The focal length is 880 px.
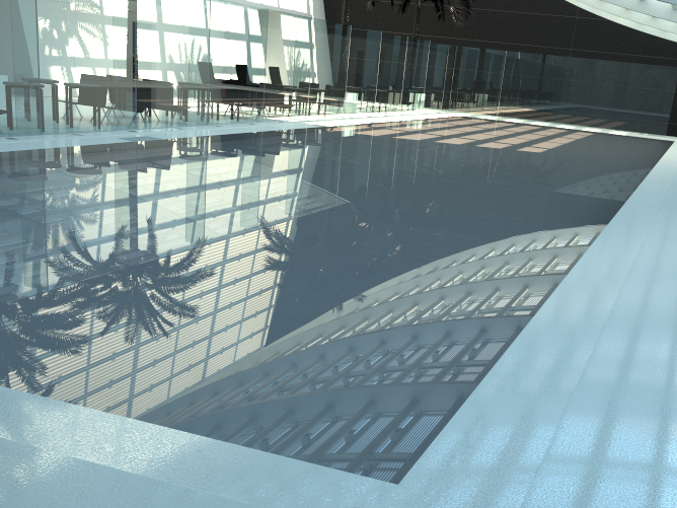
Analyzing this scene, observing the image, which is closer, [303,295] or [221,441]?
[221,441]

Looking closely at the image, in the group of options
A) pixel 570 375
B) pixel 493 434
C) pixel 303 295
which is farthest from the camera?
pixel 303 295

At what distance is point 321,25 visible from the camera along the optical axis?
26.5m

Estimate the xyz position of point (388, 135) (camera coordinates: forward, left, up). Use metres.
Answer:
(24.27, -1.33, 3.05)

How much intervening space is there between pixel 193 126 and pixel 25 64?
5.50 meters

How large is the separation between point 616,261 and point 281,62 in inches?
636

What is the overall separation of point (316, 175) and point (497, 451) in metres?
10.5

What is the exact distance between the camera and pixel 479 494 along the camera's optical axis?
12.5ft

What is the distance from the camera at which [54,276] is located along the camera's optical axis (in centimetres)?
696

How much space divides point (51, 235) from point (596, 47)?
1361 inches

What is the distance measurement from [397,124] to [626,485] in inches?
1013

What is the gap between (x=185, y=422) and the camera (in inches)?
173

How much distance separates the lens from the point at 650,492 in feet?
12.9

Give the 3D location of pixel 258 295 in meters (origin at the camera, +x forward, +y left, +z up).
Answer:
(6.95, 0.62, -0.32)

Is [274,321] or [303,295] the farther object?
[303,295]

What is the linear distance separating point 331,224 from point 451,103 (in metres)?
31.1

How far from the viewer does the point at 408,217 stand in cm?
1134

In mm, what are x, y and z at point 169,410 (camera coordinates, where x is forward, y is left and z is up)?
(4524, 873, -798)

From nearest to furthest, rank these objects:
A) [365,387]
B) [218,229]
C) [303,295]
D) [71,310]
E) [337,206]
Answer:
[365,387]
[71,310]
[303,295]
[218,229]
[337,206]

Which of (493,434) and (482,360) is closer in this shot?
(493,434)

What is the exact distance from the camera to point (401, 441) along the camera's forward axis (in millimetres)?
4370

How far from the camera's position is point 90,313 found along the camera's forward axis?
6.08 metres

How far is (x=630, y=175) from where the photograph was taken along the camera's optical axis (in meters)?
19.7
